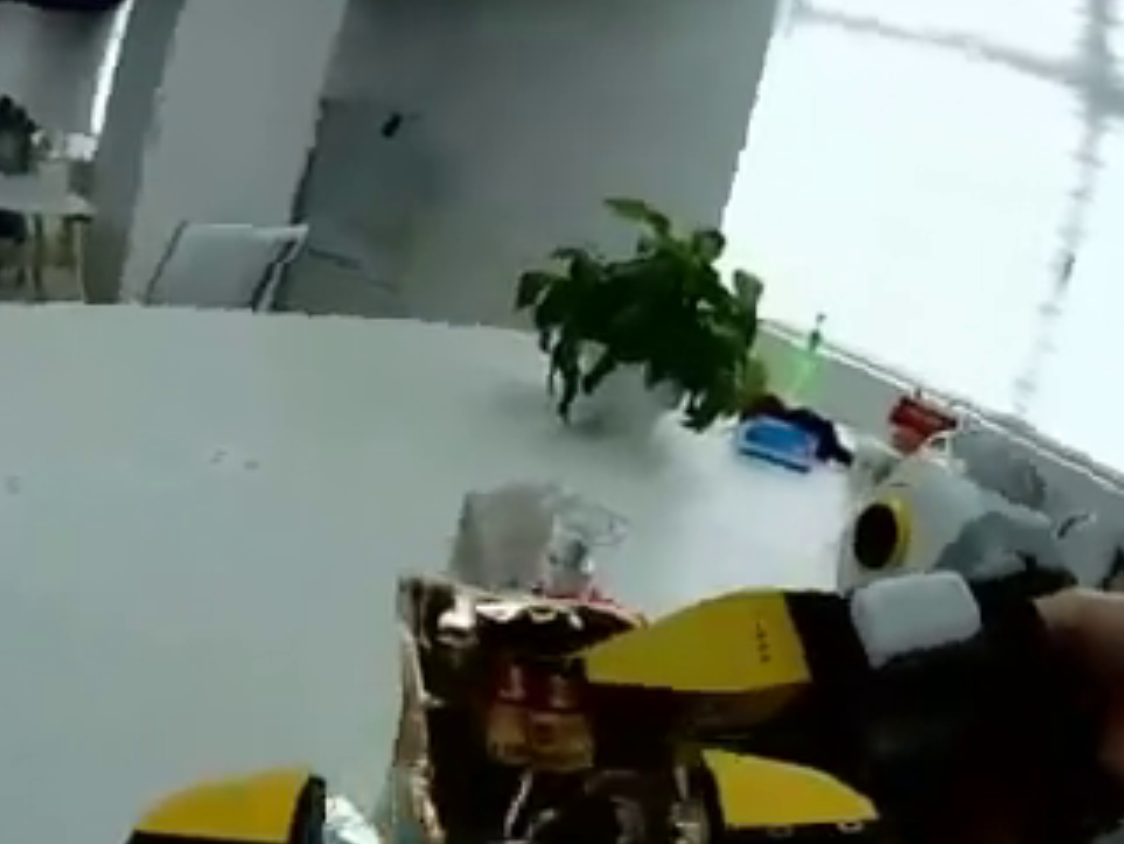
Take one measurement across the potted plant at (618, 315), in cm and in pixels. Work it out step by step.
Physical span: about 34.9 cm
Edges: (530, 315), (754, 315)
Span in pixels = 754 - 530 = 224 px
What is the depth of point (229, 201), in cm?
282.7
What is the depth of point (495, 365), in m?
1.35
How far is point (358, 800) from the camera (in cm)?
33.4
